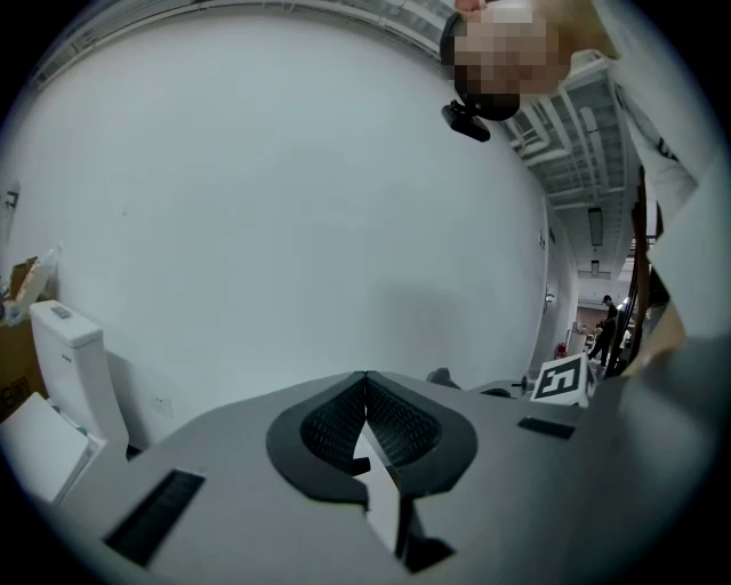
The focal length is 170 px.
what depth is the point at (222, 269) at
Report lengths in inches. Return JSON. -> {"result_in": 13.9}
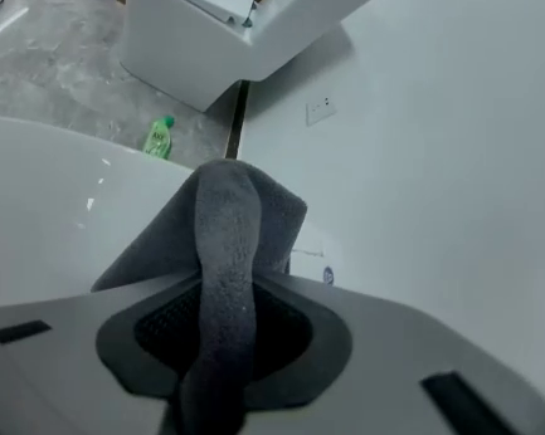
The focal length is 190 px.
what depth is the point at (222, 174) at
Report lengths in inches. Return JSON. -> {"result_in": 4.0}
